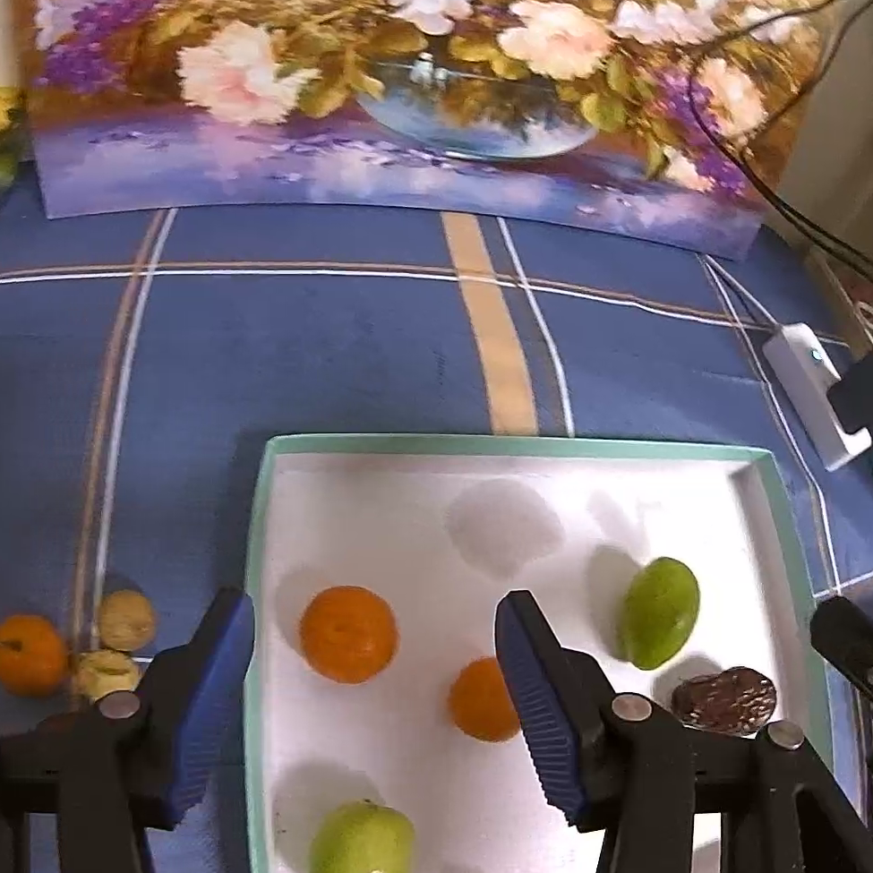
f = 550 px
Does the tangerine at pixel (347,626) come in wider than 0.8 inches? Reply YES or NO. YES
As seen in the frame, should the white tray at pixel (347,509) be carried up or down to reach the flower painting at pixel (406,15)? up
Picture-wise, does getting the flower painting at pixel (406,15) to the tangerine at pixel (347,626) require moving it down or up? down
